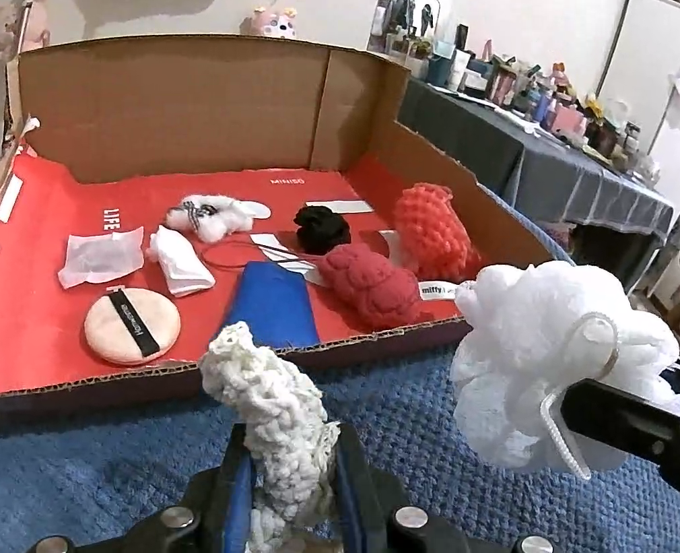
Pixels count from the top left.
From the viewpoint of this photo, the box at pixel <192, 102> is 33.5 cm away.
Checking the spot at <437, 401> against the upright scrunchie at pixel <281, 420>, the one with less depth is the upright scrunchie at pixel <281, 420>.
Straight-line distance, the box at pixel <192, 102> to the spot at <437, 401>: 31.3 cm.
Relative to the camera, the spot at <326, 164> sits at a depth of 43.7 cm.
